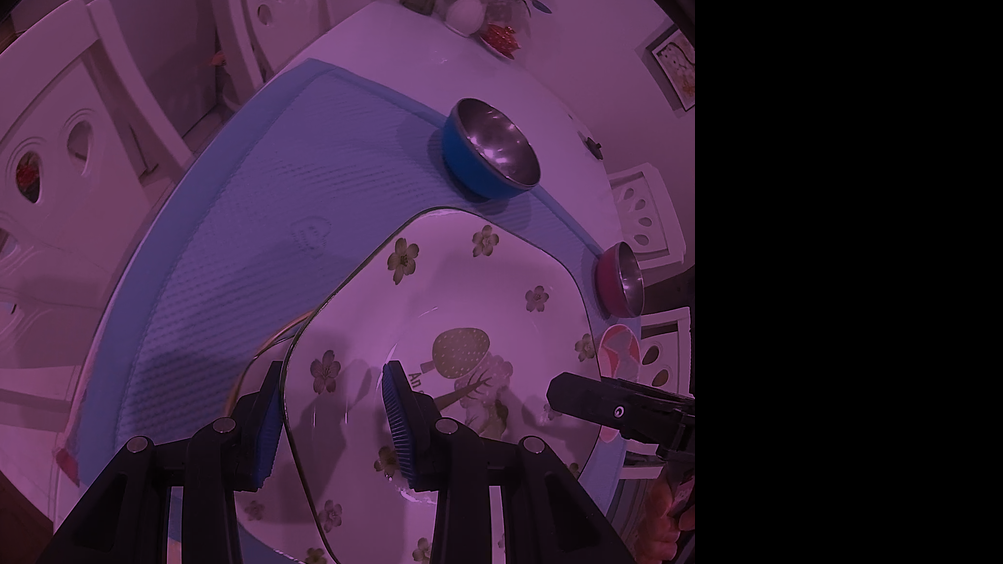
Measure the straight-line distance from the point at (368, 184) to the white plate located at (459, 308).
Around 0.140 meters.
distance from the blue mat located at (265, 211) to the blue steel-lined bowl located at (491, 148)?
Roughly 0.251 meters in a straight line.
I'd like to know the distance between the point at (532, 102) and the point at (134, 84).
approx 0.724 meters
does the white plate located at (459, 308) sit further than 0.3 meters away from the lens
No
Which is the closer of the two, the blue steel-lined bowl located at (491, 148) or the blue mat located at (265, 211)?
It's the blue mat.
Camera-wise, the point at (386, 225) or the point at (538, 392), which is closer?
The point at (538, 392), by the look of it.
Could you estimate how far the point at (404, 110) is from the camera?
About 0.291 meters.
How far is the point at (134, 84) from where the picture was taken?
Roughly 0.173 meters from the viewpoint.
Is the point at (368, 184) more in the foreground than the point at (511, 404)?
No
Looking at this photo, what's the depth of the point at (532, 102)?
Maybe 0.484 meters.
